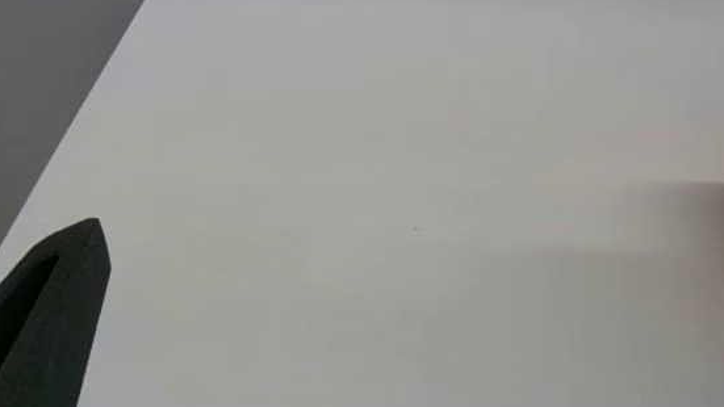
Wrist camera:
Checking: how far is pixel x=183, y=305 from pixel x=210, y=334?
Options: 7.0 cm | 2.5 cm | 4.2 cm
2.5 cm
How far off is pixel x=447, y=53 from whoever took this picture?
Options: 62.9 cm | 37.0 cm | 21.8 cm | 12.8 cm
62.9 cm
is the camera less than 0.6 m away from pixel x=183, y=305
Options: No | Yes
Yes
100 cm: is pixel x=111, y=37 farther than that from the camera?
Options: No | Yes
No
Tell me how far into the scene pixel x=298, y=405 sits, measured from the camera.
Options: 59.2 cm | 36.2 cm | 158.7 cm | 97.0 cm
36.2 cm
